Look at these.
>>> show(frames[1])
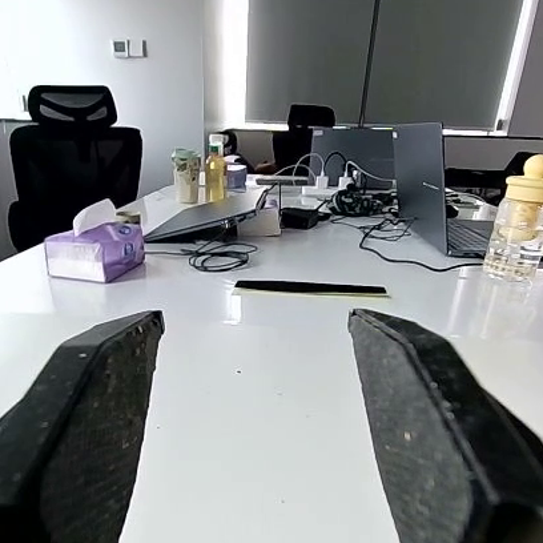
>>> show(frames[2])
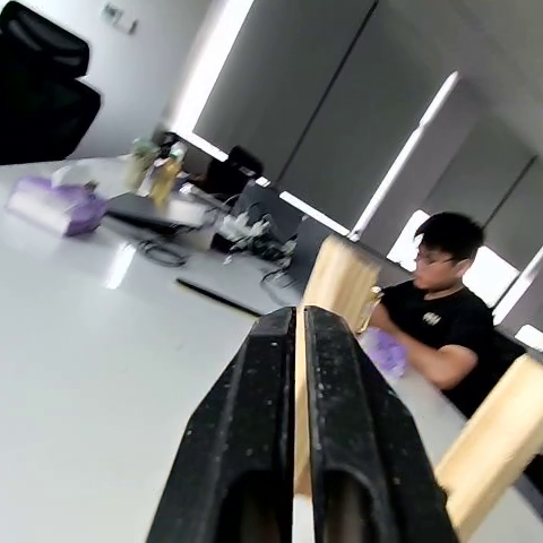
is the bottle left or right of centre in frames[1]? Right
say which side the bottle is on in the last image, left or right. Left
